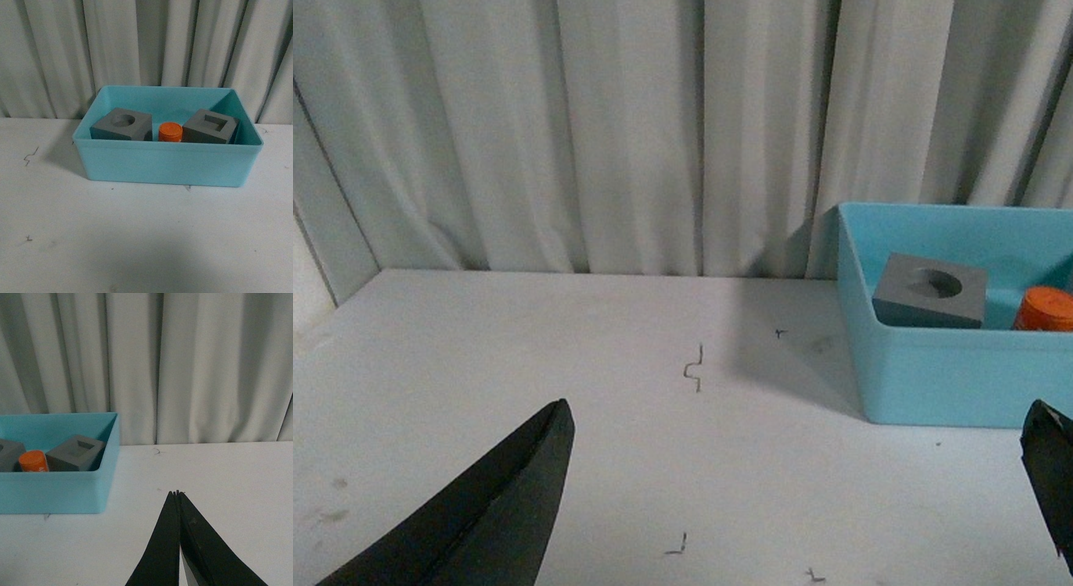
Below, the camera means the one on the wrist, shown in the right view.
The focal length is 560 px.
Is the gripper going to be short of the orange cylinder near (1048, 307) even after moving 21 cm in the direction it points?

yes

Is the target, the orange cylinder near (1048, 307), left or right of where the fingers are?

right

